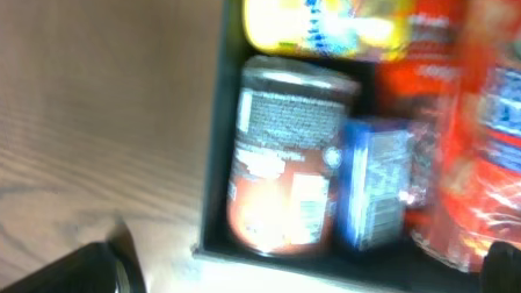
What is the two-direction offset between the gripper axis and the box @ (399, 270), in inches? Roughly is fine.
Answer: right 2 inches, down 3 inches
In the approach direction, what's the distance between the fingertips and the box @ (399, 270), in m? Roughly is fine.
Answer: roughly 0.08 meters
